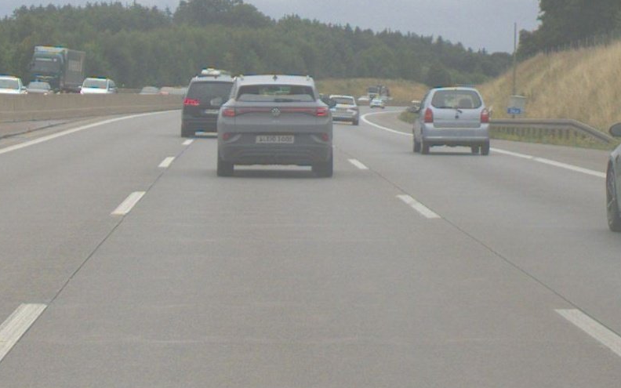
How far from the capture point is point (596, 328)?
1655 centimetres

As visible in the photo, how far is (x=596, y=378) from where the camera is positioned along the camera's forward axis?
13.7 m

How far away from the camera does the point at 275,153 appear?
132 ft

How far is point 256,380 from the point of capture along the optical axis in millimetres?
13468

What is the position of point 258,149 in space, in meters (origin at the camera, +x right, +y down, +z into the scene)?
(-0.79, -0.66, 40.22)

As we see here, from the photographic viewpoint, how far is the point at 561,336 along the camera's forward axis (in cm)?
1587

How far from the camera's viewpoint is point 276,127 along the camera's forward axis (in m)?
40.1

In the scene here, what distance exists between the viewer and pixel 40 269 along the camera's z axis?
2071 cm

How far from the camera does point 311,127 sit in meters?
40.1

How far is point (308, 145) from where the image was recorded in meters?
40.2
